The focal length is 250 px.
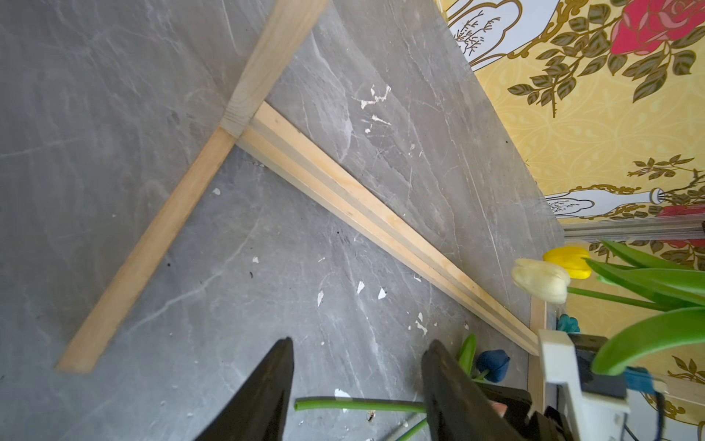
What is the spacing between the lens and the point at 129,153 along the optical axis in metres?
0.135

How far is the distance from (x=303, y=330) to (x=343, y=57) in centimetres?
24.0

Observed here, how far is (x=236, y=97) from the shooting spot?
11.8 cm

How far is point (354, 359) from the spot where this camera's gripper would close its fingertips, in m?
0.136

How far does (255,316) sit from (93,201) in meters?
0.105

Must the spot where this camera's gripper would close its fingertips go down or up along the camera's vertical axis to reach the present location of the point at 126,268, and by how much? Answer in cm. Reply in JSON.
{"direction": "up", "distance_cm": 2.7}

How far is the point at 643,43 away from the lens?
0.380 meters

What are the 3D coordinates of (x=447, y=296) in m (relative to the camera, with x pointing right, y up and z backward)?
(0.118, -0.098, -0.313)

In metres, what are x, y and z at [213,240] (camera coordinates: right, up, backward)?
(-0.090, -0.016, -0.156)

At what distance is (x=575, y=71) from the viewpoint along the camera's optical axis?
17.22 inches

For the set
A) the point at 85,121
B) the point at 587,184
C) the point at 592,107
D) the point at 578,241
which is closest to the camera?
the point at 85,121

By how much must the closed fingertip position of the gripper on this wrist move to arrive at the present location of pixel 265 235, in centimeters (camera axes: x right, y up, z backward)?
(-6.4, 3.6, -8.2)

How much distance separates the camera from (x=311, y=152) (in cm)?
15.8

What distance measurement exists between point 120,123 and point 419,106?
30.1 cm

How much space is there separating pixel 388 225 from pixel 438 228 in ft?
0.485

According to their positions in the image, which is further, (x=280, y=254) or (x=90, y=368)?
(x=280, y=254)

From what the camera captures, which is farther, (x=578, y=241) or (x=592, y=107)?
(x=578, y=241)

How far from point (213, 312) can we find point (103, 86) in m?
0.132

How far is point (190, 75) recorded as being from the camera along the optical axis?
15.9 cm

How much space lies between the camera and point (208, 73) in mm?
166

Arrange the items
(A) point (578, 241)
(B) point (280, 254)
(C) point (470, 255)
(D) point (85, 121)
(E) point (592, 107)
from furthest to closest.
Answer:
(A) point (578, 241) → (E) point (592, 107) → (C) point (470, 255) → (B) point (280, 254) → (D) point (85, 121)

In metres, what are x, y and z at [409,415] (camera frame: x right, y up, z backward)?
(0.055, -0.189, -0.246)

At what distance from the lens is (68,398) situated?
0.112 meters

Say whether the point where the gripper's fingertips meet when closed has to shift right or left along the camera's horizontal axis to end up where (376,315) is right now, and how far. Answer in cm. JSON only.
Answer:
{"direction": "right", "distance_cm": 2.1}

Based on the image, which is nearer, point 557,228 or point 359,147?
point 359,147

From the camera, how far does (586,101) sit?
0.471 m

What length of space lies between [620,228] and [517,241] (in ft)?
1.518
